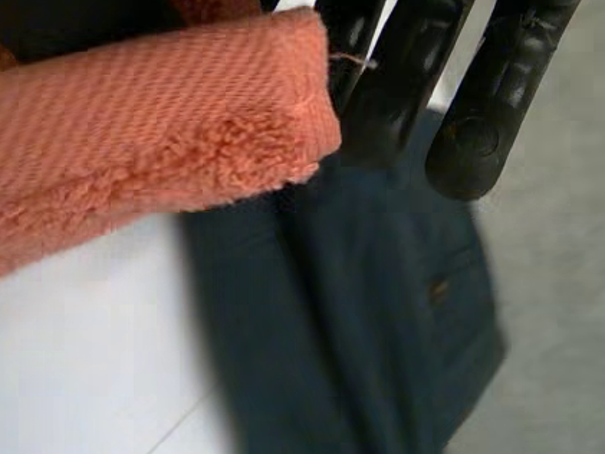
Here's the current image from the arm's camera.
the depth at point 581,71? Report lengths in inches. about 21.6 inches
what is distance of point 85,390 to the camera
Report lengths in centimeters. about 20.4 centimeters
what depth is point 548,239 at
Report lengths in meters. about 0.630 meters
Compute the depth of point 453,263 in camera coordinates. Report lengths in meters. about 0.376 meters
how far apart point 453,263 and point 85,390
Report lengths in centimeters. about 24.8 centimeters
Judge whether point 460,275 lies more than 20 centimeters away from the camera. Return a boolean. true
